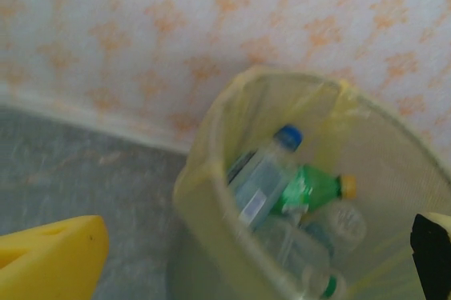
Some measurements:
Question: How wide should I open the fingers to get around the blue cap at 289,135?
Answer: The blue cap at 289,135: about 3.1 centimeters.

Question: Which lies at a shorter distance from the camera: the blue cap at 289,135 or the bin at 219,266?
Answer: The bin is in front.

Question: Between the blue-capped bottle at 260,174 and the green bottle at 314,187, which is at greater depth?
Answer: The green bottle is more distant.

